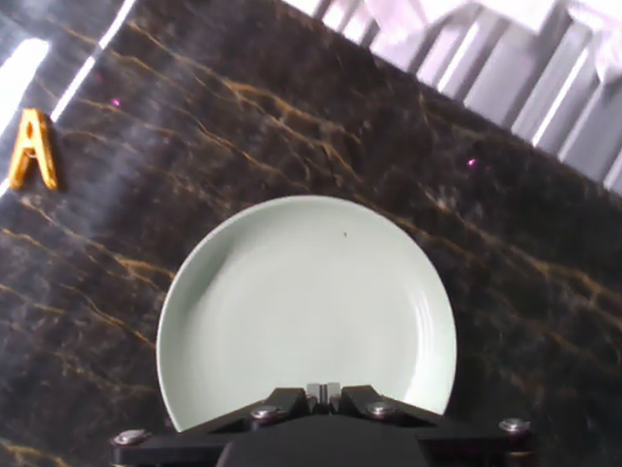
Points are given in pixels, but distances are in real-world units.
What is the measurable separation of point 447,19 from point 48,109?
296 mm

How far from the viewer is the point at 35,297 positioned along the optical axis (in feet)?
1.427

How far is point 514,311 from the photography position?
1.414 ft

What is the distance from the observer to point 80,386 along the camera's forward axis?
1.416 ft

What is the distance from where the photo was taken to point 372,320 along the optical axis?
0.429m

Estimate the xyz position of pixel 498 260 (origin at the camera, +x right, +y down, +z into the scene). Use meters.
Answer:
(0.136, 0.019, 0.433)

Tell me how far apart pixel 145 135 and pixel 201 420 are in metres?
0.204

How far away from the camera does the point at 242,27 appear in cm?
44.2

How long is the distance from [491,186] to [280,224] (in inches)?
6.16

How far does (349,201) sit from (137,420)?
8.45 inches

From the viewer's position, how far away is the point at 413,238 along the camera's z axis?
0.435m

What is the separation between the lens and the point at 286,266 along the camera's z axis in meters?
0.431

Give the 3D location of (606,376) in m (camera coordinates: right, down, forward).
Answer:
(0.211, 0.102, 0.427)

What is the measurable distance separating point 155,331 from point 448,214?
0.739 feet

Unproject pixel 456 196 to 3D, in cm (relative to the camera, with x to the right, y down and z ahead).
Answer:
(10.6, -2.7, 43.6)

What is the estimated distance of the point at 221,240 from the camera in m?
0.413

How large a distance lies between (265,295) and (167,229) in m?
0.084

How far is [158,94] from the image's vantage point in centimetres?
44.0
